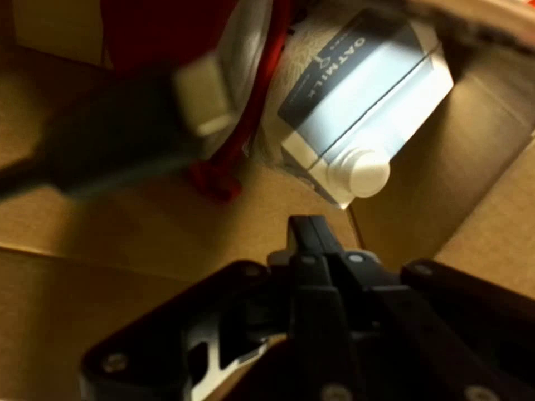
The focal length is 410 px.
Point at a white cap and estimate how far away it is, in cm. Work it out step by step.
Location: (359, 171)
Endpoints: (341, 156), (384, 184)
Size in the image = sqrt((384 - 341)^2 + (184 - 156)^2) = 51 px
Physical size: about 2.7 cm
Distance = focal length * physical size / size in the image = 410 * 2.7 / 51 = 21.7 cm
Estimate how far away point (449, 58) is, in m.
0.229
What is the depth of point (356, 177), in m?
0.211
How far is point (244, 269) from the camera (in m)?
0.120
